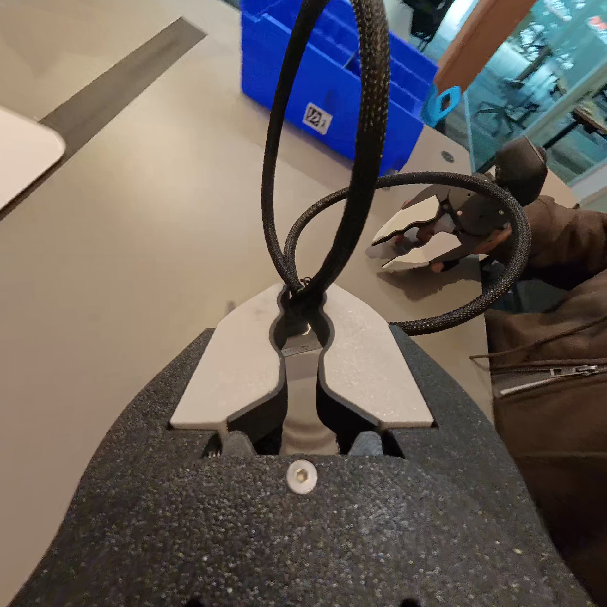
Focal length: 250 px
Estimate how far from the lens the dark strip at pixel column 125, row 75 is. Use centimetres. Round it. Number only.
34
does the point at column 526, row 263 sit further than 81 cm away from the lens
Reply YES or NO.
NO
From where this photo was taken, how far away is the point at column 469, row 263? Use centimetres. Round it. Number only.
43
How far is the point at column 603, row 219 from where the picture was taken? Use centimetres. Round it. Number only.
35
